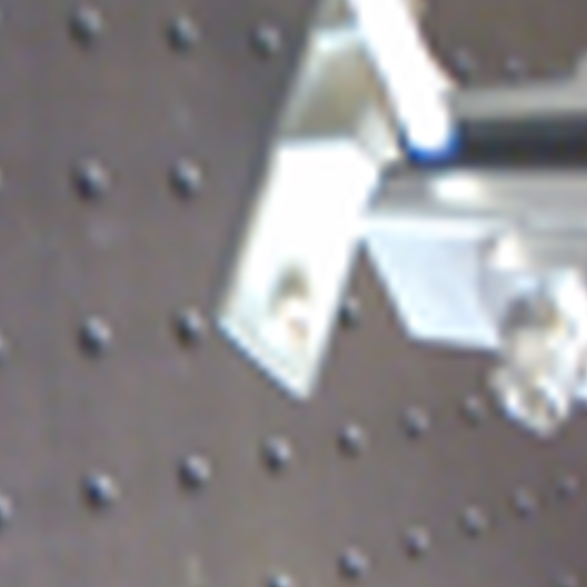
[request] So how far away from us is the spot at (333, 492) in this picture? A rough figure will do.
[reply] Approximately 26 cm.
[request] Which sits closer to the camera, the spot at (194, 492) or the spot at (4, 263), in this frame?
[reply] The spot at (4, 263).
[request] Need depth of the spot at (184, 243) from the camera. A rough figure will do.
[reply] Approximately 23 cm.
[request] How much distance separates the camera from the spot at (104, 233)? A rough figure will do.
[reply] Approximately 22 cm.
[request] distance camera the spot at (293, 303)
A rough figure will do.
[reply] Approximately 24 cm.
[request] What's the as-the-crow-flies distance from the spot at (4, 263) to the spot at (333, 492)? A rough figure will do.
[reply] Approximately 10 cm.
